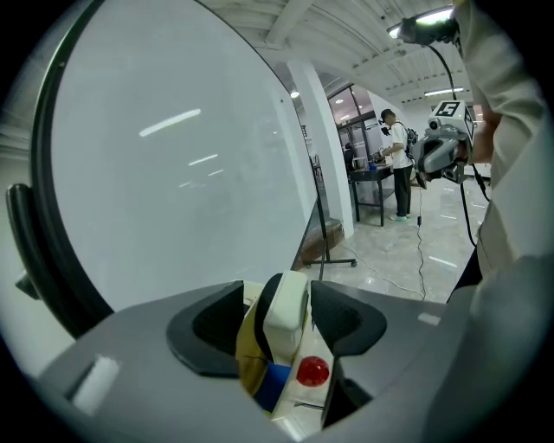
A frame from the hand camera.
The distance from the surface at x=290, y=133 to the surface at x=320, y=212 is 77.0cm.
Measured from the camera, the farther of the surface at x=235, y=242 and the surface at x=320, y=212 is the surface at x=320, y=212.
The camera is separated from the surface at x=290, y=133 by 58.6cm.
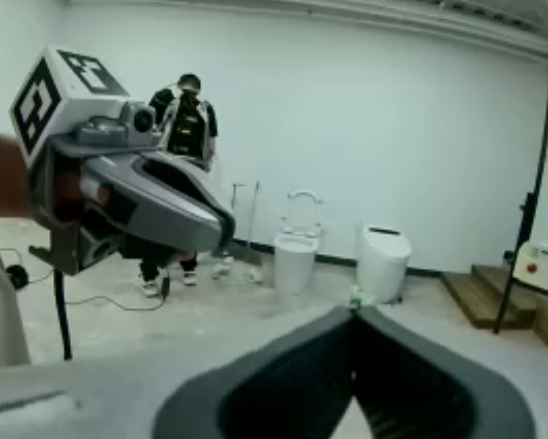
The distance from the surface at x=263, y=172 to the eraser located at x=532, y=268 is 261.3cm.
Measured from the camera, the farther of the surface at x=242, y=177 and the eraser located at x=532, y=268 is the surface at x=242, y=177.
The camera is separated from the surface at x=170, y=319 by 203.7cm.
